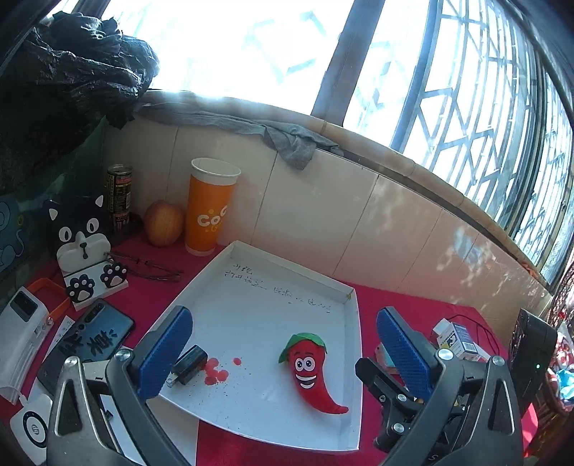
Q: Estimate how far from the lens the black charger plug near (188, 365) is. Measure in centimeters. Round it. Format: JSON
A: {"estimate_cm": 19}
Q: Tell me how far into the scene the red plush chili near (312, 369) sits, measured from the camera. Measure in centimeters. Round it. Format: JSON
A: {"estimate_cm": 23}
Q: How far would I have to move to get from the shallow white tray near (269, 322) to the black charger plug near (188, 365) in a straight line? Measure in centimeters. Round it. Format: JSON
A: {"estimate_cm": 15}
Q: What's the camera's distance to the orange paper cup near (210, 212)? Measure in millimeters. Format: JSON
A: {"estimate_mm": 347}
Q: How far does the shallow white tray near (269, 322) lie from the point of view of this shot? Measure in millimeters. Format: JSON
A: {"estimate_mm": 322}
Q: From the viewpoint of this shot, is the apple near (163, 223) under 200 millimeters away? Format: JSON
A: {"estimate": false}
